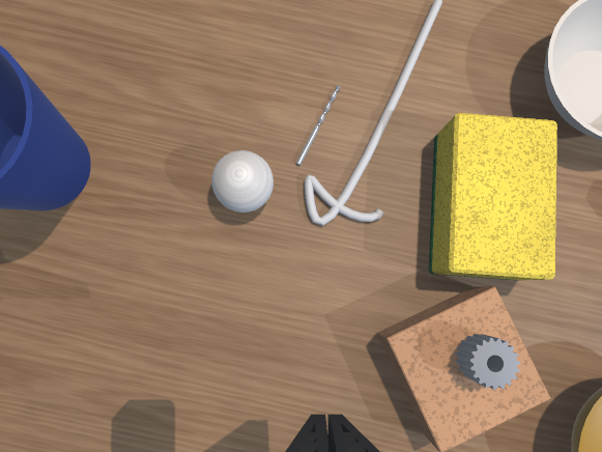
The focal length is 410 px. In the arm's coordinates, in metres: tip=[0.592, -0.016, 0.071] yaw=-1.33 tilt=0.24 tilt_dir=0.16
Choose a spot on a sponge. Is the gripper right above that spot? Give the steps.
Sponge: at (494, 198)
Where the gripper would land: (311, 364)
Error right in the picture ≈ 0.111 m
Error up in the picture ≈ 0.105 m
Picture right, in the arm's axes = (cos(yaw), sin(yaw)) = (cos(-1.33), sin(-1.33)) = (0.238, -0.971)
Picture up, in the arm's axes = (-sin(yaw), cos(yaw)) = (0.971, 0.238)
Move = error right × picture right + error up × picture up = 0.111 × (0.238, -0.971) + 0.105 × (0.971, 0.238) = (0.128, -0.083) m
New position = tip + move = (0.592, -0.016) + (0.128, -0.083) = (0.720, -0.099) m
Length of the move = √(0.128² + (-0.083)²) = 0.153 m
Lined up (within 0.02 m)? 0.153 ≥ 0.02, so no
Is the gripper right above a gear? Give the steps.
Gear: at (497, 364)
Where the gripper would land: (311, 364)
Error right in the picture ≈ 0.105 m
Error up in the picture ≈ 0.008 m
Picture right, in the arm's axes = (cos(yaw), sin(yaw)) = (cos(-1.33), sin(-1.33)) = (0.238, -0.971)
Picture up, in the arm's axes = (-sin(yaw), cos(yaw)) = (0.971, 0.238)
Move = error right × picture right + error up × picture up = 0.105 × (0.238, -0.971) + 0.008 × (0.971, 0.238) = (0.033, -0.100) m
New position = tip + move = (0.592, -0.016) + (0.033, -0.100) = (0.625, -0.116) m
Length of the move = √(0.033² + (-0.100)²) = 0.105 m
Lined up (within 0.02 m)? 0.105 ≥ 0.02, so no
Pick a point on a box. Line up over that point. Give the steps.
Box: at (439, 376)
Where the gripper would land: (311, 364)
Error right in the picture ≈ 0.077 m
Error up in the picture ≈ -0.002 m
Picture right, in the arm's axes = (cos(yaw), sin(yaw)) = (cos(-1.33), sin(-1.33)) = (0.238, -0.971)
Picture up, in the arm's axes = (-sin(yaw), cos(yaw)) = (0.971, 0.238)
Move = error right × picture right + error up × picture up = 0.077 × (0.238, -0.971) + (-0.002) × (0.971, 0.238) = (0.016, -0.075) m
New position = tip + move = (0.592, -0.016) + (0.016, -0.075) = (0.608, -0.091) m
Length of the move = √(0.016² + (-0.075)²) = 0.077 m
Lined up to begin with (within 0.02 m)? 0.077 ≥ 0.02, so no
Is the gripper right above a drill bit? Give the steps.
Drill bit: at (316, 128)
Where the gripper would land: (311, 364)
Error right in the picture ≈ 0.005 m
Error up in the picture ≈ 0.164 m
Picture right, in the arm's axes = (cos(yaw), sin(yaw)) = (cos(-1.33), sin(-1.33)) = (0.238, -0.971)
Picture up, in the arm's axes = (-sin(yaw), cos(yaw)) = (0.971, 0.238)
Move = error right × picture right + error up × picture up = 0.005 × (0.238, -0.971) + 0.164 × (0.971, 0.238) = (0.160, 0.034) m
New position = tip + move = (0.592, -0.016) + (0.160, 0.034) = (0.752, 0.018) m
Length of the move = √(0.160² + 0.034²) = 0.164 m
Lined up (within 0.02 m)? 0.164 ≥ 0.02, so no
